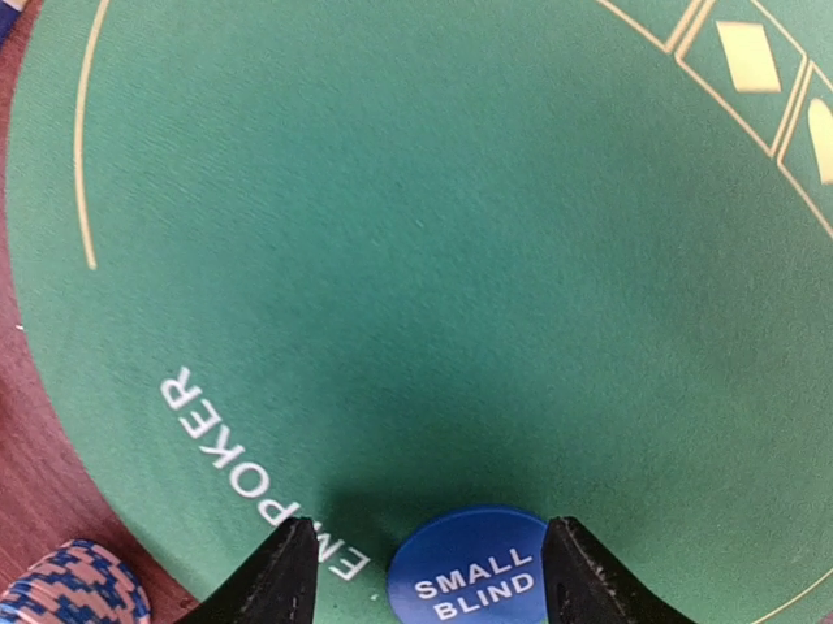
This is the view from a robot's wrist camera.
<question>Say how the jaws should travel, in their own frame, to arrive at the blue disc at 470,568. Use millimetres.</question>
<answer>right by 11, then down by 15, then forward by 3</answer>
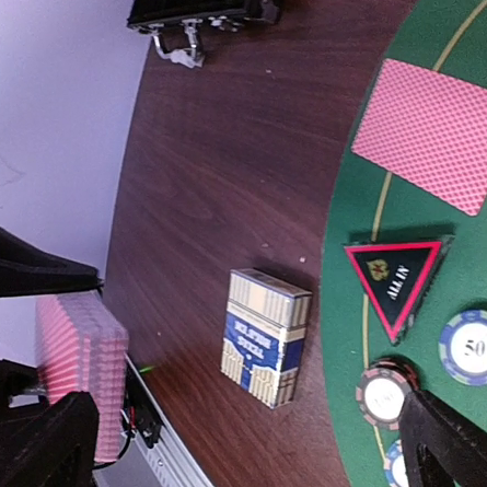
<question>Say how the jaws should travel, in their own frame, to arrive at the pink card at 438,130. Use millimetres.</question>
<answer>right by 102, then up by 61, then forward by 119</answer>
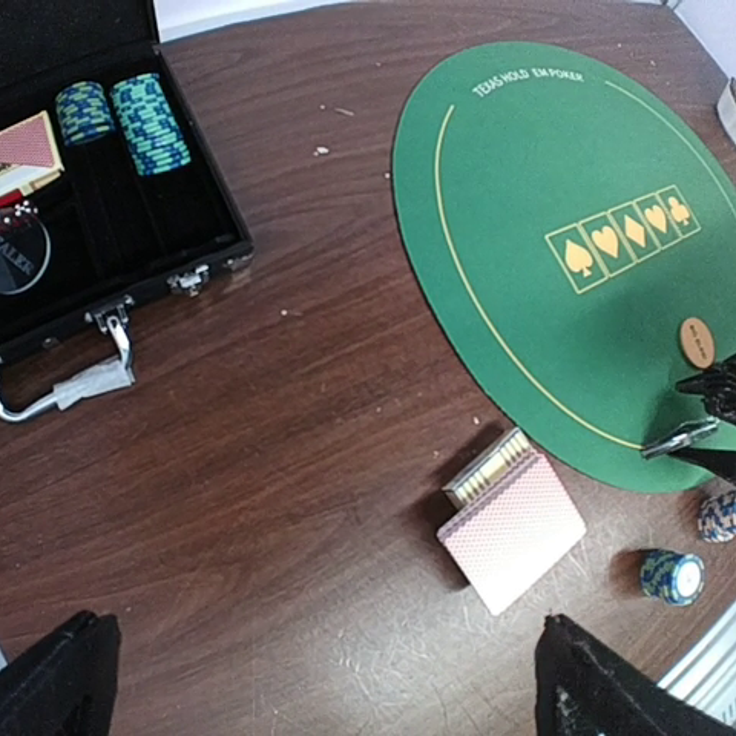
<question>Say how the jaws should travel, in their own frame, to arrive at the black case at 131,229. Use millimetres.</question>
<answer>left by 133, then up by 48, then forward by 281</answer>
